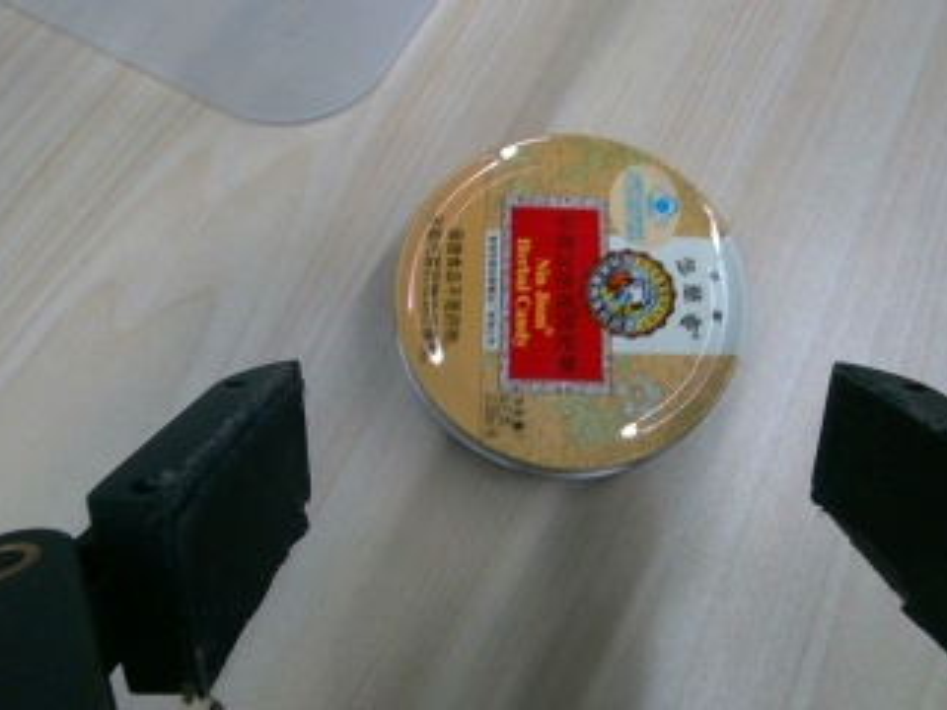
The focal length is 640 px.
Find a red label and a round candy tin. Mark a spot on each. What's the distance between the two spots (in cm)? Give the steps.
Red label: at (554, 335), depth ≈ 12.4 cm
Round candy tin: at (572, 300), depth ≈ 12.6 cm
Gap in the image plane ≈ 0.8 cm
Depth gap = 12.6 − 12.4 = 0.2 cm
Straight-line distance = √(gap in the image plane² + depth gap²) = √(0.8² + 0.2²) = 0.8 cm
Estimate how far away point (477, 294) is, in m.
0.126
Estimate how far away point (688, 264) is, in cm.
12.9
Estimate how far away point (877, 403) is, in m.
0.081
